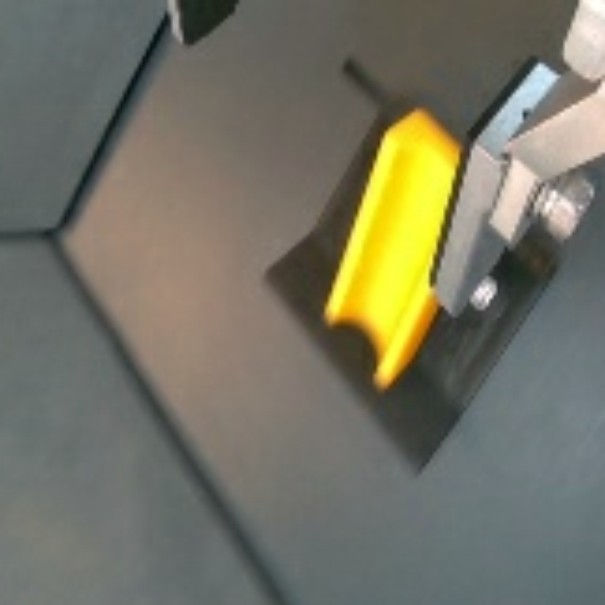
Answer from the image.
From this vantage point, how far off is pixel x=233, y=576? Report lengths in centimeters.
37.5 cm
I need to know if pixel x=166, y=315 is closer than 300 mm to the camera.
no
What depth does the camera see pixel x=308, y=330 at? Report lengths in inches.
13.0 in
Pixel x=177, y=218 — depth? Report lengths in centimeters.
41.2 cm
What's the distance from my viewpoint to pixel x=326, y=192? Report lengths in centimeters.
36.5 cm
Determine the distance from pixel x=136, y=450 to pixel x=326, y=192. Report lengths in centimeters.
18.3 cm
